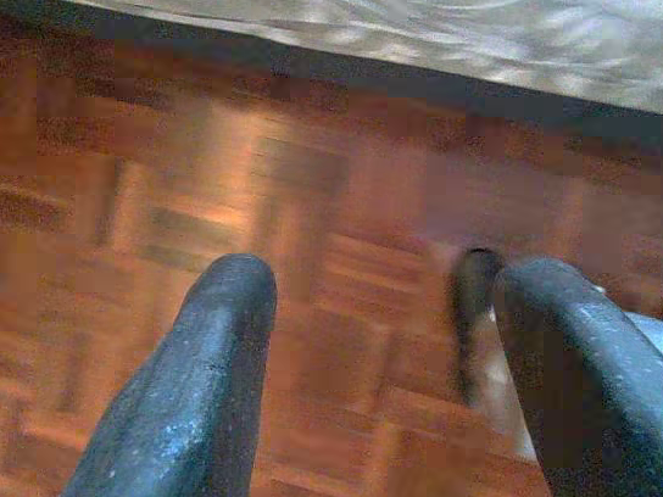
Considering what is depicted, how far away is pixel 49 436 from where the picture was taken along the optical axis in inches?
29.81

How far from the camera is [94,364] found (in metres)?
0.726

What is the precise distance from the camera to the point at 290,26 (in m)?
0.377

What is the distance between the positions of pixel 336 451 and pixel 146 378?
66.2cm

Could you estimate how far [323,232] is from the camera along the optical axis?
644mm

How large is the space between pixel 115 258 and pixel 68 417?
0.860ft

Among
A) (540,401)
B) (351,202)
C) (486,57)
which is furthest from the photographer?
(351,202)

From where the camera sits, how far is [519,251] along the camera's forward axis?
62.1 cm

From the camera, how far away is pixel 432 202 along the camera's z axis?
2.056ft

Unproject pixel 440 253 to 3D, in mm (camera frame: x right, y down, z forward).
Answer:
(143, 7, 632)

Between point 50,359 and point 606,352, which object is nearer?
point 606,352

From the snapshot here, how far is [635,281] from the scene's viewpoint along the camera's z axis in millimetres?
607

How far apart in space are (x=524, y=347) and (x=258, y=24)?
36.5cm

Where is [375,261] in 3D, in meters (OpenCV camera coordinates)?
(0.059, 0.017, 0.640)

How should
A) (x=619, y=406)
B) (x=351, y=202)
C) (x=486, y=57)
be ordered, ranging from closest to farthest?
(x=619, y=406) < (x=486, y=57) < (x=351, y=202)

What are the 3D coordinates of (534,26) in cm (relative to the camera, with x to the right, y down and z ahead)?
(13.2, -14.4, 30.8)

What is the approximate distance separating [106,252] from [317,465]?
1.390 ft

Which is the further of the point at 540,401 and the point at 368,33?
the point at 368,33

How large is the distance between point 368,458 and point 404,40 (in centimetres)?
54.0

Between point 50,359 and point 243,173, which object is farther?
point 50,359

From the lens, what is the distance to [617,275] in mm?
609

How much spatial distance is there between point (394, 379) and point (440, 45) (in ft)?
1.454

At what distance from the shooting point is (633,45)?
304 millimetres
